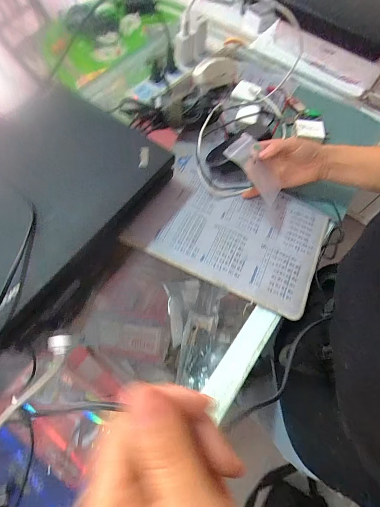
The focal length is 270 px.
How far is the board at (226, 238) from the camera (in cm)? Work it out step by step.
Edge pixels: (149, 243), (305, 303)
Physical size ≈ 26.1 cm
Apparent size = √((305 − 149)² + (303 − 243)²) = 167 px
Depth = focal length × physical size ÷ apparent size = 270 × 26.1 ÷ 167 = 42.2 cm
